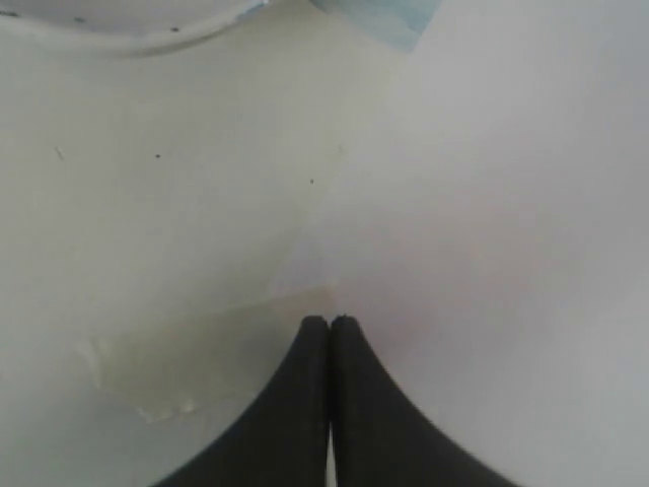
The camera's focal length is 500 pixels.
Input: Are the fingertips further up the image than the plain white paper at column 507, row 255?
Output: No.
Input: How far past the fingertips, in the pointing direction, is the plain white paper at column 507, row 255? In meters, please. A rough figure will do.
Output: Approximately 0.03 m.
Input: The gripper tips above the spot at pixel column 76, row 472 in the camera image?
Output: Yes.
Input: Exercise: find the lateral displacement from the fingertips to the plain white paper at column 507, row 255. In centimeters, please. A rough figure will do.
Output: 5 cm right.
